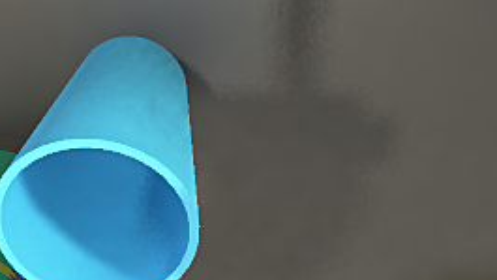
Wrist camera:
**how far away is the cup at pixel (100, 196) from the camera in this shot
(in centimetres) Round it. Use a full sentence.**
The cup at pixel (100, 196) lies at roughly 29 centimetres from the camera.

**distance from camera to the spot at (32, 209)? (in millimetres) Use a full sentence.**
The camera is separated from the spot at (32, 209) by 257 millimetres.

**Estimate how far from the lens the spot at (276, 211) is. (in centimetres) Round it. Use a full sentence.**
In camera coordinates, the spot at (276, 211) has a depth of 36 centimetres.

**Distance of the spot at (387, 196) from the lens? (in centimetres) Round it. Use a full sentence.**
The spot at (387, 196) appears at a camera distance of 35 centimetres.

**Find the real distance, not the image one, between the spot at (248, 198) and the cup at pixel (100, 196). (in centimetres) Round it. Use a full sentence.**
The direct distance between the spot at (248, 198) and the cup at pixel (100, 196) works out to 8 centimetres.

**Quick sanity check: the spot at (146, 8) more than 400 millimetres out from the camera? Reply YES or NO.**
NO

